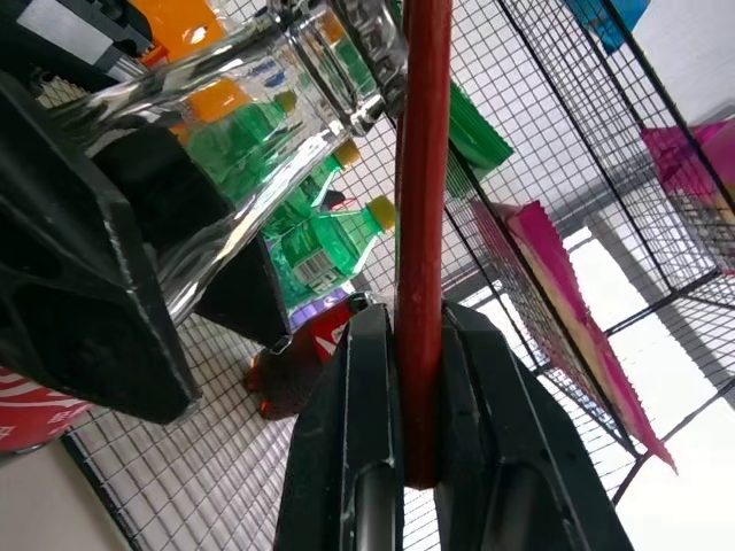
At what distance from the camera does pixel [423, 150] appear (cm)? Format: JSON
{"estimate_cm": 7.1}
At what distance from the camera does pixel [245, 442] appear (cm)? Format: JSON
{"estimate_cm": 29.4}
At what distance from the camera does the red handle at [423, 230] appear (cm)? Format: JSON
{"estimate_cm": 7.1}
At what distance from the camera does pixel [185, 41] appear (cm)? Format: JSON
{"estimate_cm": 37.2}
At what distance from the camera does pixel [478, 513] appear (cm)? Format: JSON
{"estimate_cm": 6.1}
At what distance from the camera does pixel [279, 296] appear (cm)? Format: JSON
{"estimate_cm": 16.0}
